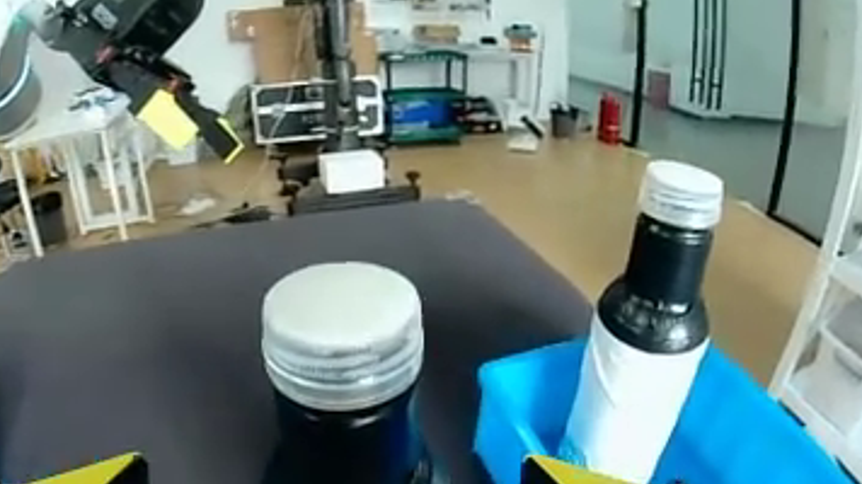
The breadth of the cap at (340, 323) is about 3.7 centimetres.
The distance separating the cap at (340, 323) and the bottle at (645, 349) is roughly 16.4 centimetres.
